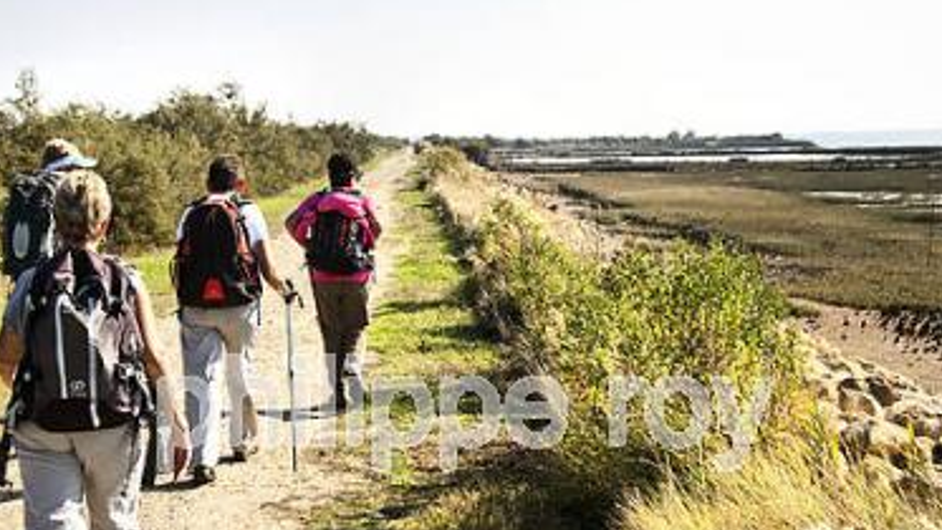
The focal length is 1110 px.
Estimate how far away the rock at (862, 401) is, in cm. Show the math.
Edge pixels: (838, 403), (881, 408)
Real size ≈ 37.3 cm
Apparent size = √((881 − 838)² + (408 − 403)²) = 43 px
Depth = focal length × real size ÷ apparent size = 1110 × 37.3 ÷ 43 = 962.9 cm
